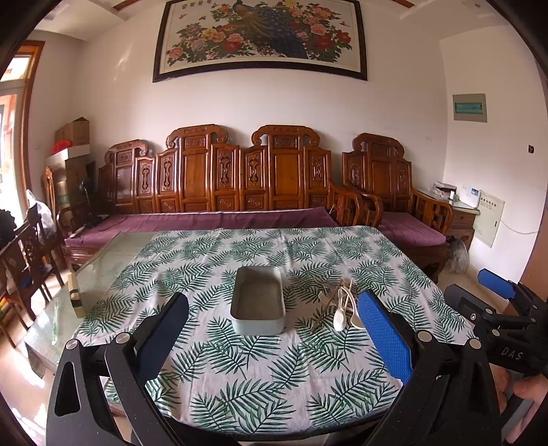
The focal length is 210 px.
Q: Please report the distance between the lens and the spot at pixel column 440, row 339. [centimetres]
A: 35.8
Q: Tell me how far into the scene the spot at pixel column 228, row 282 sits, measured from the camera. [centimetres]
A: 61.0
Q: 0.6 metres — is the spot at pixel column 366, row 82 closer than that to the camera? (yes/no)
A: No.
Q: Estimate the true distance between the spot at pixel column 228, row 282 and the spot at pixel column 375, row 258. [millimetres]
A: 539
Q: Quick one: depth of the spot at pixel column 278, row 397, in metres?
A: 0.296
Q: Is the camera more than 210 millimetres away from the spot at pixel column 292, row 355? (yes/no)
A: Yes.
